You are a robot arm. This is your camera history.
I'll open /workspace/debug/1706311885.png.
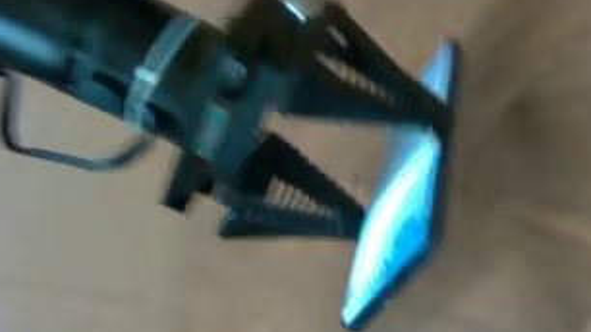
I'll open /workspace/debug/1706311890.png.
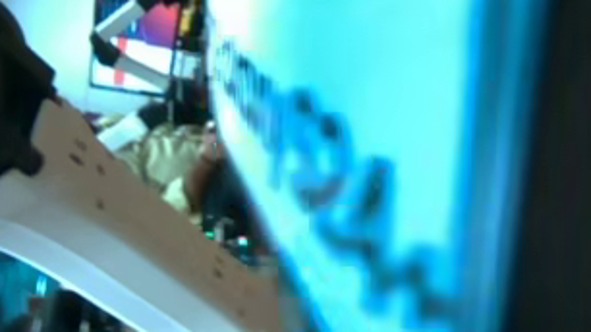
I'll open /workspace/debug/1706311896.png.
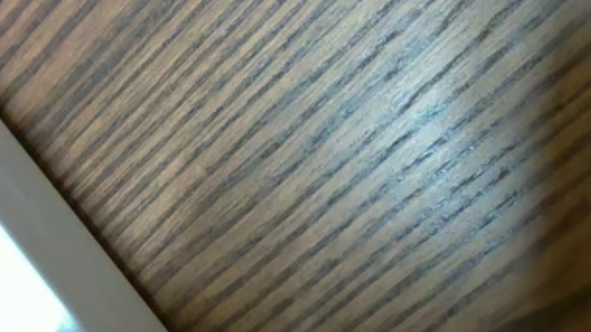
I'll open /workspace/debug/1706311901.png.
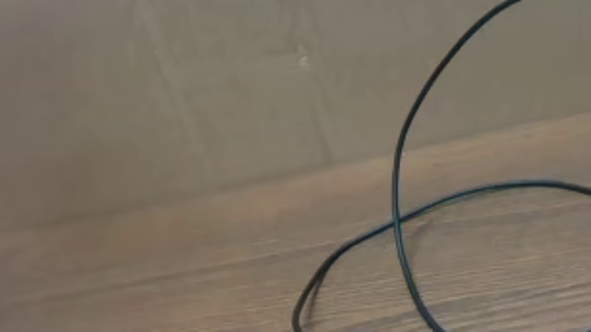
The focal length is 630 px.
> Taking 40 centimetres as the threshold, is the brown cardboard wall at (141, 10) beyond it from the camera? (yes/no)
yes
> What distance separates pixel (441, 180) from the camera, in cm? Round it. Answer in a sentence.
It's 55 centimetres away.
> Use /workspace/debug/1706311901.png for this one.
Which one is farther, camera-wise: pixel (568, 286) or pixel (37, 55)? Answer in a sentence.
Pixel (37, 55) lies farther out.
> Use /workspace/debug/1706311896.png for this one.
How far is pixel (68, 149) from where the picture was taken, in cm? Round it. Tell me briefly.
Around 13 centimetres.
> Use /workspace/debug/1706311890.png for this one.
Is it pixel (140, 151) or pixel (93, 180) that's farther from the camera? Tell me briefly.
Looks like pixel (140, 151).
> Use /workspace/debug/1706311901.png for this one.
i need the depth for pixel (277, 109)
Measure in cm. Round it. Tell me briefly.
Roughly 65 centimetres.
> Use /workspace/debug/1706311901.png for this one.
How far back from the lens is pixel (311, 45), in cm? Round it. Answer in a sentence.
Pixel (311, 45) sits about 61 centimetres away.
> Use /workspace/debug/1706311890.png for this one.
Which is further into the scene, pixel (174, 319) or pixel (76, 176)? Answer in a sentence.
Pixel (174, 319) is further.
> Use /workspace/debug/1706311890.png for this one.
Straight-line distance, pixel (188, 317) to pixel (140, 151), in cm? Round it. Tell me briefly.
About 175 centimetres apart.
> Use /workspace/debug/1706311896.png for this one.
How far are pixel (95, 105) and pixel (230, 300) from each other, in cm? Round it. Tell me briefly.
About 5 centimetres apart.
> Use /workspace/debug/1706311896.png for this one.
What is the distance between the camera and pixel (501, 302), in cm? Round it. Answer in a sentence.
I'd say 10 centimetres.
